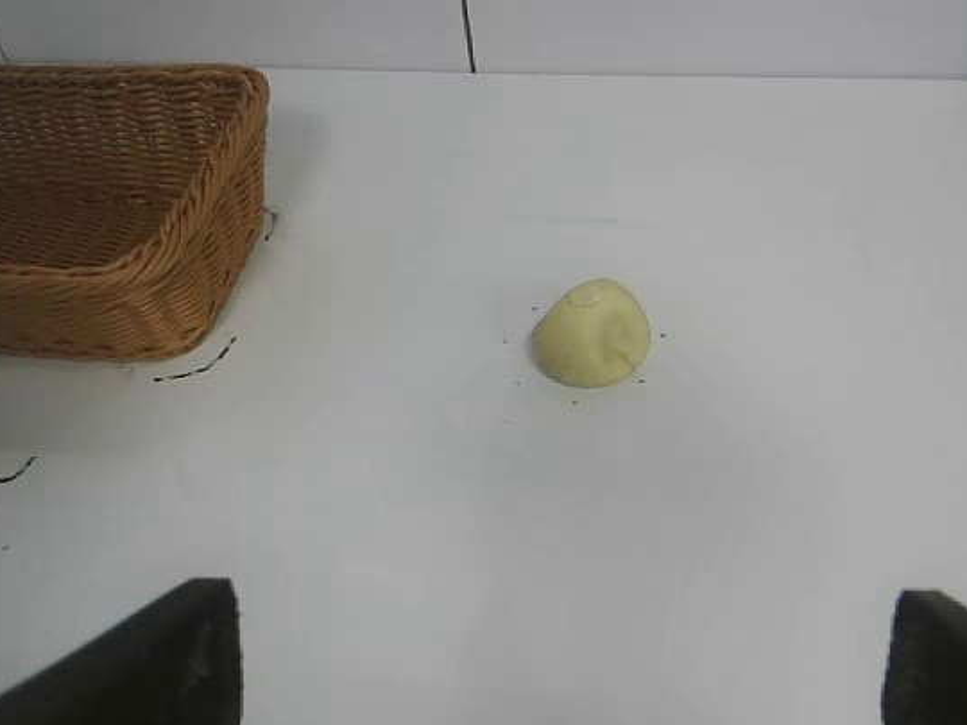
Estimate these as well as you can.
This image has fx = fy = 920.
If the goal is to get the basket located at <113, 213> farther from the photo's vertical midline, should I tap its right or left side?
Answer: right
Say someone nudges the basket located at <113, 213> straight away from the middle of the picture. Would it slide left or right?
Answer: left
